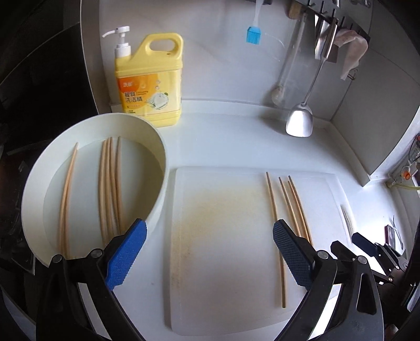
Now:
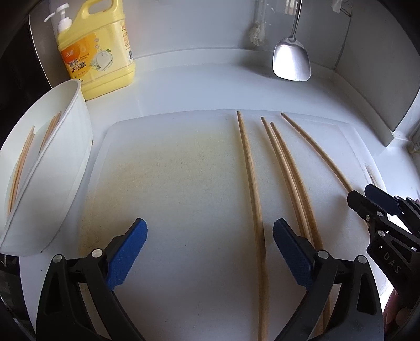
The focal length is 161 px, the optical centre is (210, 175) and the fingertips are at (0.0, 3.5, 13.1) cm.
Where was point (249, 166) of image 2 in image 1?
[274, 213]
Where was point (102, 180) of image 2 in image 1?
[183, 214]
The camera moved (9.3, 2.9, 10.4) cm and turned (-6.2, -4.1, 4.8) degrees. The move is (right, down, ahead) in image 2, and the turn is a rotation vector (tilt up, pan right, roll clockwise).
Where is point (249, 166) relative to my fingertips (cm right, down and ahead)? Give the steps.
Same point in image 1: (274, 213)
Lens distortion: too large to triangulate
Estimated depth ≈ 14.2 cm
Right of the camera = (x - centre x) × depth / focal length = (249 - 210) × 14.2 / 161 = 3.4 cm
Down from the camera = (y - centre y) × depth / focal length = (166 - 175) × 14.2 / 161 = -0.8 cm
Offset = (right, down, depth) - fingertips = (3.4, -0.8, 14.2) - (0.0, 3.5, 13.1) = (3.4, -4.3, 1.1) cm
Would closing now pinch that exact spot? no
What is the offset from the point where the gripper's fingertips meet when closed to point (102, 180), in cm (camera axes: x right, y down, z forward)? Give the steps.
Same point in image 1: (183, 214)
Lens distortion: too large to triangulate
Estimated depth ≈ 13.6 cm
Right of the camera ≈ -10.8 cm
Down from the camera ≈ 0.5 cm
Offset = (right, down, depth) - fingertips = (-10.8, 0.5, 13.6) - (0.0, 3.5, 13.1) = (-10.8, -3.0, 0.5) cm
Would closing now pinch that exact spot? no
